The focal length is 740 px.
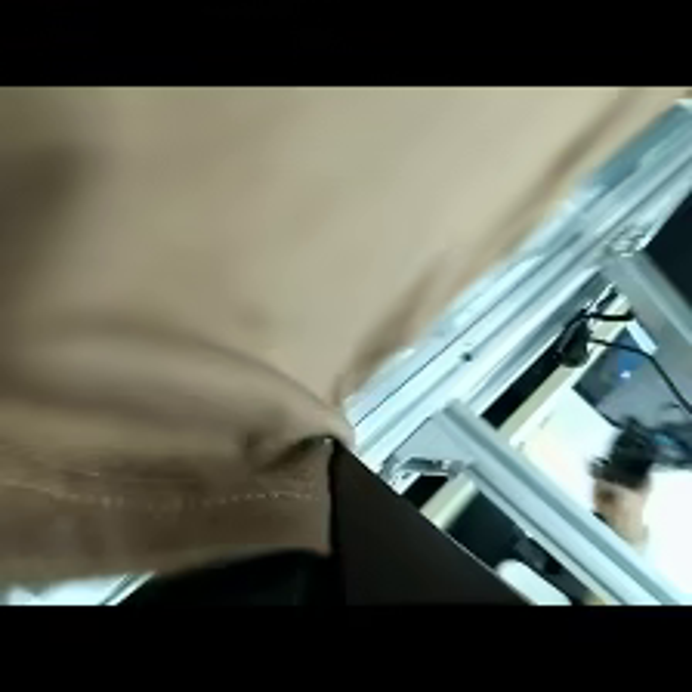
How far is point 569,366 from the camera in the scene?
0.63 meters

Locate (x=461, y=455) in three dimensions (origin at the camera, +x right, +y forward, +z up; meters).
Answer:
(0.070, 0.375, -0.049)

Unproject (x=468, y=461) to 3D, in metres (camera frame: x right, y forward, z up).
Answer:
(0.074, 0.377, -0.053)

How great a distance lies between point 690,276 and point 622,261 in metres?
0.16

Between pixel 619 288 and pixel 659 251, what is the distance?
157 mm

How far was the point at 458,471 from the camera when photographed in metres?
0.38

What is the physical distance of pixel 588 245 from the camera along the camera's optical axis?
0.45 m

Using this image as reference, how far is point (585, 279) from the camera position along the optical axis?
1.499 feet

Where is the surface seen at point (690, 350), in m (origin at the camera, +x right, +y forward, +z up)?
(0.204, 0.413, 0.004)

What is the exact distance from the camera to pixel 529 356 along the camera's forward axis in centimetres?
57.7

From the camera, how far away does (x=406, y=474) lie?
0.37 meters

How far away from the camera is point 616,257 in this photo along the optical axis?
445 millimetres

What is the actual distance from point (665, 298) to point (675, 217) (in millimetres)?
159

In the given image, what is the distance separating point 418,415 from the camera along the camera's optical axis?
0.37 metres

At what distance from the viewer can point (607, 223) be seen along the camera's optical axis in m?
0.46
